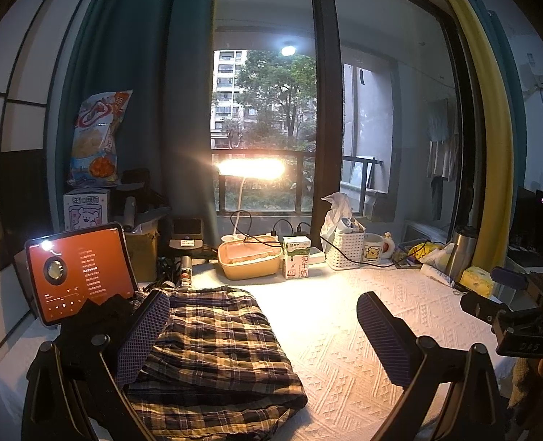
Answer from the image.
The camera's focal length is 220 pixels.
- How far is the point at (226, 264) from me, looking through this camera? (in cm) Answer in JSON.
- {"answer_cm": 54.0}
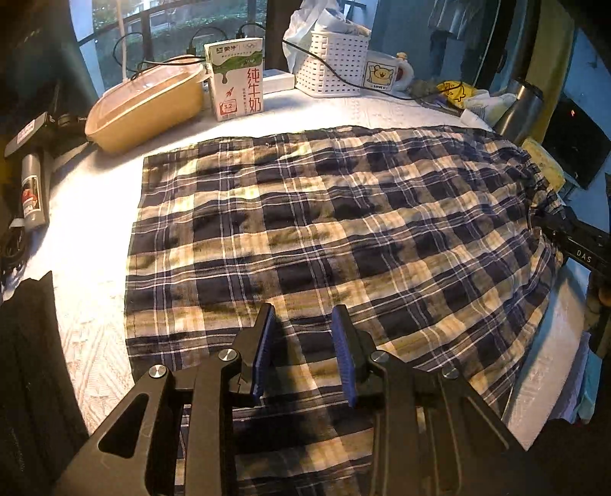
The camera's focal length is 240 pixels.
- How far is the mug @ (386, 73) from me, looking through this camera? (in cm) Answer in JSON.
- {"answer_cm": 30.1}
